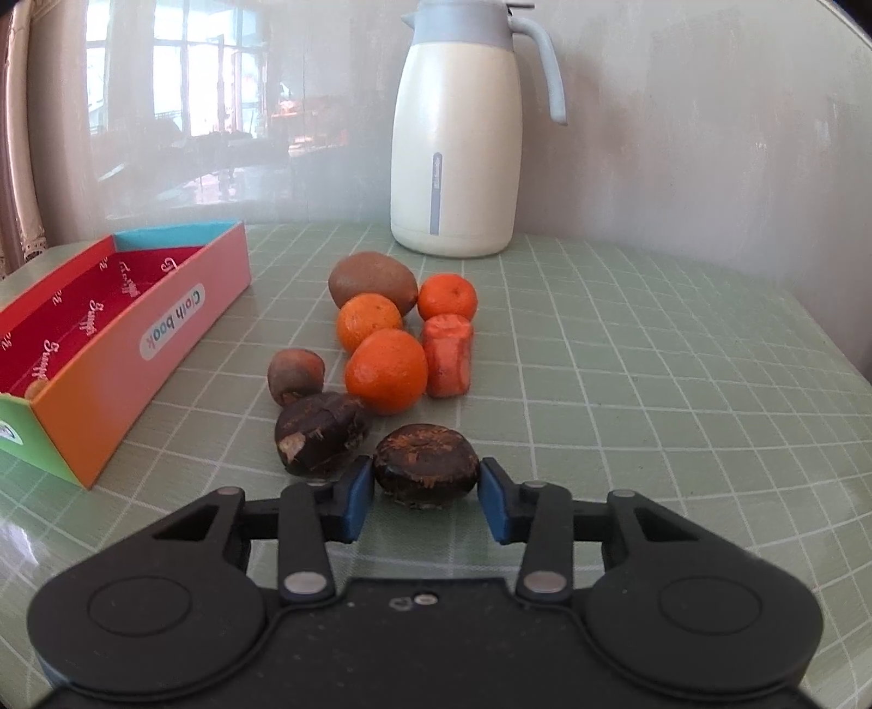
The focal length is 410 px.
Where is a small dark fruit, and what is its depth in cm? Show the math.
Pixel: (425, 463)
Opposite edges: (374, 466), (478, 466)
Apparent size = 478 - 374 = 104 px
True size ≈ 3.4 cm
Depth = focal length · true size / apparent size = 410 · 3.4 / 104 = 13.4 cm
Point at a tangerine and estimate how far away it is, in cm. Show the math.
Pixel: (386, 370)
Opposite edges: (358, 347), (422, 395)
Apparent size = √((422 - 358)² + (395 - 347)²) = 80 px
True size ≈ 3.7 cm
Depth = focal length · true size / apparent size = 410 · 3.7 / 80 = 19.0 cm
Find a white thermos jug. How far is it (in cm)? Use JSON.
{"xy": [455, 161], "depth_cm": 32.1}
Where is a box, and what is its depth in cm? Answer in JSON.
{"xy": [80, 331], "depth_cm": 25.5}
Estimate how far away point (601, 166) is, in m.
0.42
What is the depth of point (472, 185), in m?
0.34
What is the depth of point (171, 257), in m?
0.31
